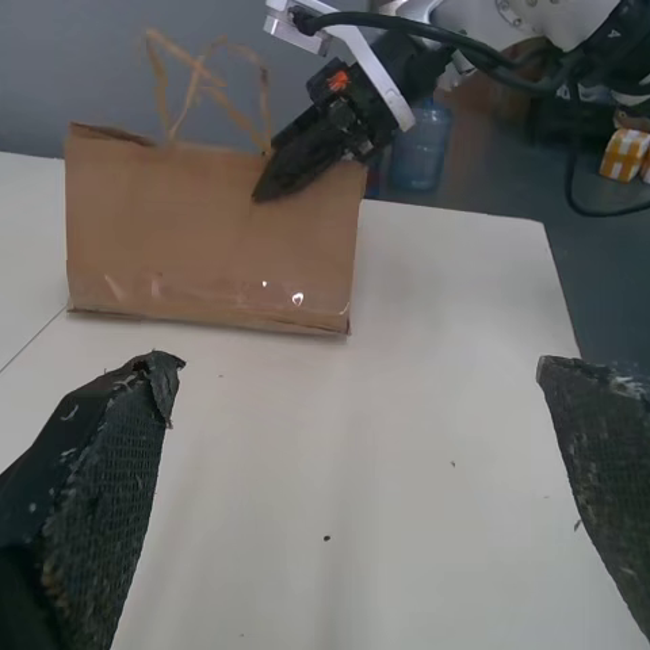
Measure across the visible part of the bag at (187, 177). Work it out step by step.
Real span: about 20.3 cm
Edges: (65, 165), (362, 195)
Span in pixels = sqrt((362 - 65)^2 + (195 - 165)^2) = 299 px
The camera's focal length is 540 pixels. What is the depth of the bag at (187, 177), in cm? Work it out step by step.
Distance from the camera = focal length * real span / span in pixels = 540 * 20.3 / 299 = 36.7 cm
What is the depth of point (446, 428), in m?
0.323
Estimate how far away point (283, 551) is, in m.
0.255
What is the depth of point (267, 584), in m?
0.242
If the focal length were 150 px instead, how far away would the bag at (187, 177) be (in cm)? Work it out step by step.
Distance from the camera = focal length * real span / span in pixels = 150 * 20.3 / 299 = 10.2 cm
